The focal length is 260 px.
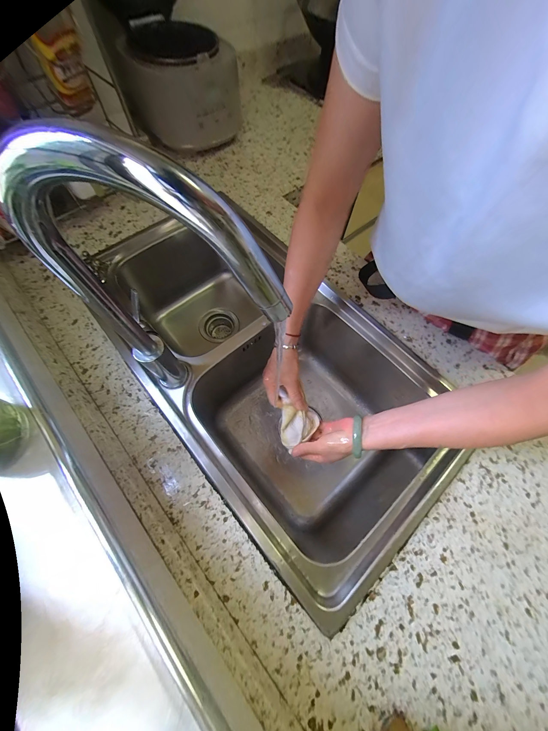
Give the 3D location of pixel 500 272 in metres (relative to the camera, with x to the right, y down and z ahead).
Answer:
(0.180, -0.074, 0.204)

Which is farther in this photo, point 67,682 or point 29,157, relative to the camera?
point 67,682

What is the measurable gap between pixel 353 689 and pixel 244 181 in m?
0.925

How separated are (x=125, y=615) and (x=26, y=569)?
0.346 ft

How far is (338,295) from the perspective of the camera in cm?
52.3

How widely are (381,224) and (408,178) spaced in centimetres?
8.6

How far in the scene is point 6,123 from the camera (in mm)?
408

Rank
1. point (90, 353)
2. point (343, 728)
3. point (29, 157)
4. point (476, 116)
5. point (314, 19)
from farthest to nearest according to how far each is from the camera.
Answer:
point (314, 19) → point (90, 353) → point (343, 728) → point (476, 116) → point (29, 157)

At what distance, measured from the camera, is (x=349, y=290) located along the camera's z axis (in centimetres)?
52.6

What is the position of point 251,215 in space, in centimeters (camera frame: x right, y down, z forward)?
(-5.2, -35.3, 60.6)

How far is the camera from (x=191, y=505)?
1.197 feet

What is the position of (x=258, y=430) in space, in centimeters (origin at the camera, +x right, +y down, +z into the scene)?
(-3.6, 15.4, 60.6)

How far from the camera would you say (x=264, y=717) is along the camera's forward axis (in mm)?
256

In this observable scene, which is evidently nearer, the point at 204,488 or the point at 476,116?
the point at 476,116

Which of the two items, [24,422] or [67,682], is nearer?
[67,682]

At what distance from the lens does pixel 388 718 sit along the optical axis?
0.286 m

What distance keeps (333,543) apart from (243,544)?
22.7 centimetres

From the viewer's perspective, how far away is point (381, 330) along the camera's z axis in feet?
1.615

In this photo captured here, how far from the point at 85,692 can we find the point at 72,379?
1.147 feet

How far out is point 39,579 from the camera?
0.795ft

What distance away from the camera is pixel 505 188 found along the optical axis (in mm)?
167

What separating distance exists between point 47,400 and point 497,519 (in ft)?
2.105

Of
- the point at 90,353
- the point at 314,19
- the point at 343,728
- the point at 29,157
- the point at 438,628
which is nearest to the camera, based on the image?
the point at 29,157
